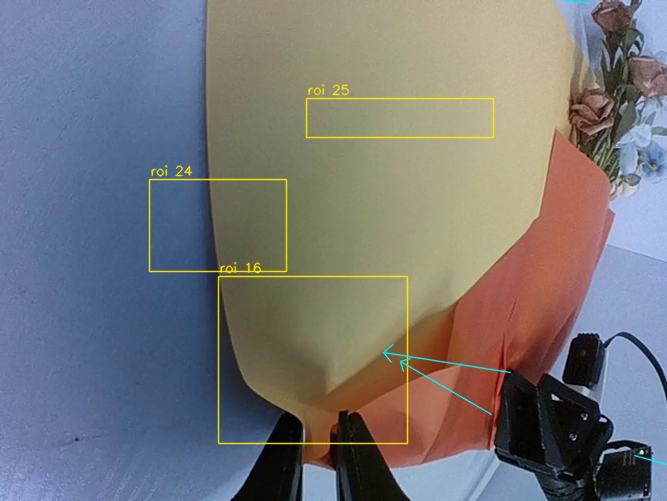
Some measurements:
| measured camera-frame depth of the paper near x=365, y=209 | 9.7 cm |
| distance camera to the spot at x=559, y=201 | 23.7 cm |
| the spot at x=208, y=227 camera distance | 6.7 cm |
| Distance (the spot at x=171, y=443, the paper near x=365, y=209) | 7.9 cm |
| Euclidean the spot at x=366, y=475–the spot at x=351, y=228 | 6.1 cm |
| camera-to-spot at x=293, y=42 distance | 6.8 cm |
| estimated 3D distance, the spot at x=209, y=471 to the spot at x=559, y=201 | 28.4 cm |
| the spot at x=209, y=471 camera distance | 8.1 cm |
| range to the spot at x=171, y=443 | 7.1 cm |
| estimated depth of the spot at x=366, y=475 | 6.1 cm |
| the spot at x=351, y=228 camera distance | 9.4 cm |
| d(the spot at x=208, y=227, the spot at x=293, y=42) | 4.3 cm |
